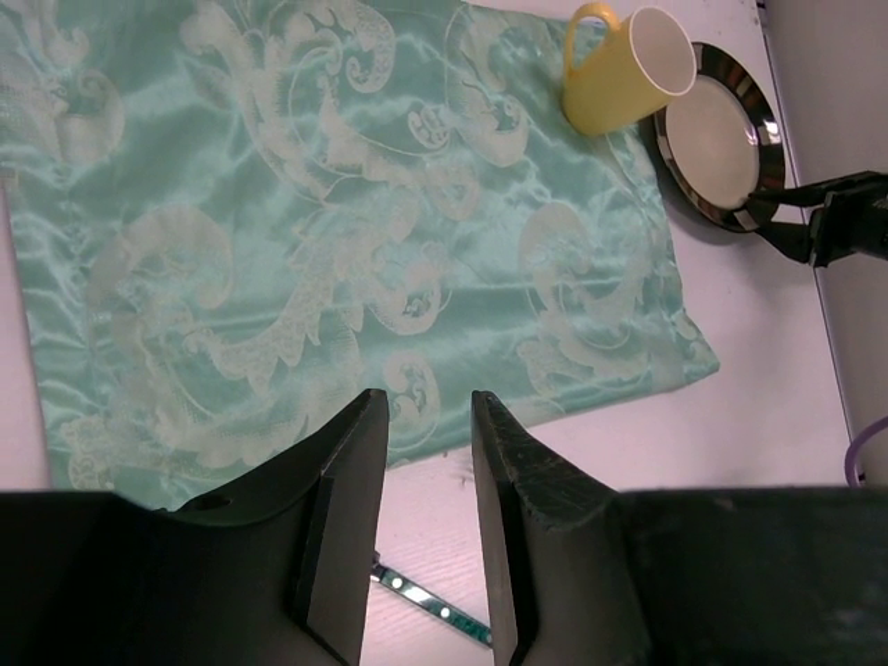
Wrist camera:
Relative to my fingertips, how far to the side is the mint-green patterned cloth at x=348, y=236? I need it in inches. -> 2.7 inches left, roughly.
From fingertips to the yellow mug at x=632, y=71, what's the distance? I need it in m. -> It's 0.416 metres.
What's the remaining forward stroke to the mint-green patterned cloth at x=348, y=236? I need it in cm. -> Close to 23.9 centimetres.
